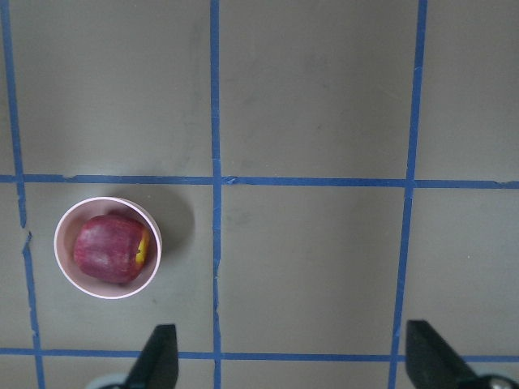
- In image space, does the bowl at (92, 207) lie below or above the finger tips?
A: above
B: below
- A
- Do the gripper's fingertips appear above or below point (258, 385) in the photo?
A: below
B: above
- B
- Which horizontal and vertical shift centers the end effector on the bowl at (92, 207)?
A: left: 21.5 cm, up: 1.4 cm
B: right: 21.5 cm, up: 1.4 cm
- A
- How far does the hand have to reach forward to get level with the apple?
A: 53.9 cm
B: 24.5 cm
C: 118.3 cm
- B
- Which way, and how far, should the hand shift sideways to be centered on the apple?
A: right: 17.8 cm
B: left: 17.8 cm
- B
